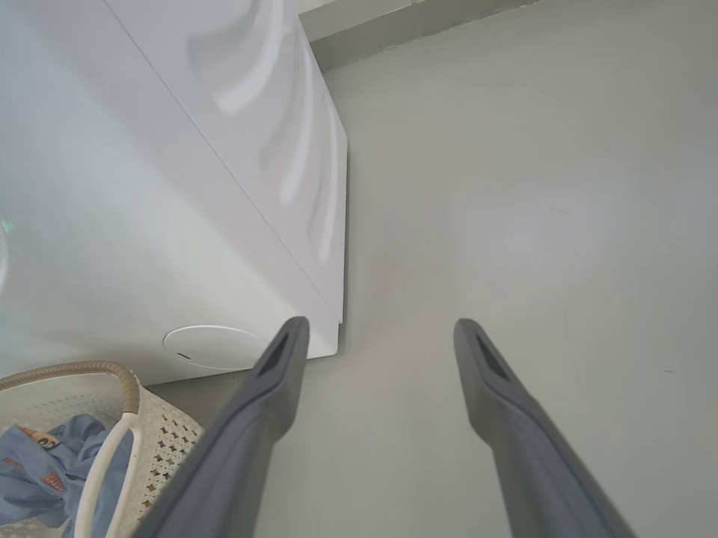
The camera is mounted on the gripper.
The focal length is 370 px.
[request] what depth is the round cover at (214,347) at
I need it in cm. Use a full sentence.
[reply] Relative to the camera, the round cover at (214,347) sits at a depth of 36.2 centimetres.
[request] what depth is the basket at (117,373) at
I need it in cm. Use a full sentence.
[reply] Relative to the camera, the basket at (117,373) sits at a depth of 32.4 centimetres.
[request] what depth is the spot at pixel (146,286) at
I need it in cm. Use a full sentence.
[reply] Relative to the camera, the spot at pixel (146,286) sits at a depth of 27.9 centimetres.
[request] what depth is the spot at pixel (120,391) at
I need it in cm. Use a full sentence.
[reply] Relative to the camera, the spot at pixel (120,391) sits at a depth of 37.3 centimetres.
